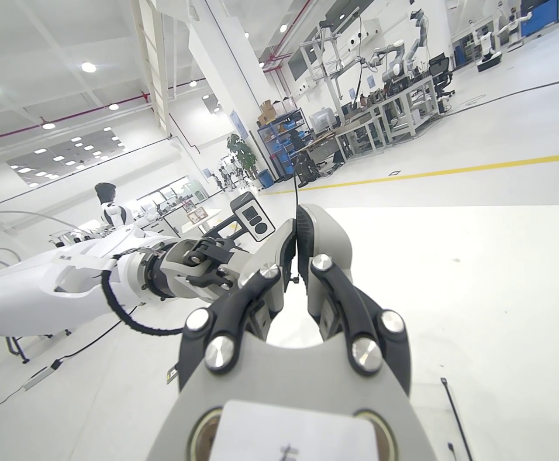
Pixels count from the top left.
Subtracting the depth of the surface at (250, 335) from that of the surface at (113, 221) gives 2.1 metres.
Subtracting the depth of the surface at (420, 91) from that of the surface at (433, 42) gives 0.6 metres.
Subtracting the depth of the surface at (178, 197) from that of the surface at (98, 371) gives -4.3 metres.
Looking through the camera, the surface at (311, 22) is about 5.4 metres away.
